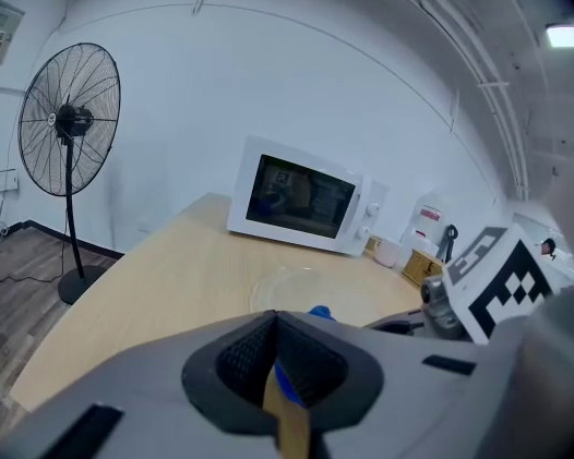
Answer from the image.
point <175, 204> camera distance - 98.5 cm
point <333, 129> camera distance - 103.7 cm
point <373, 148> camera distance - 114.8 cm
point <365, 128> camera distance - 107.8 cm
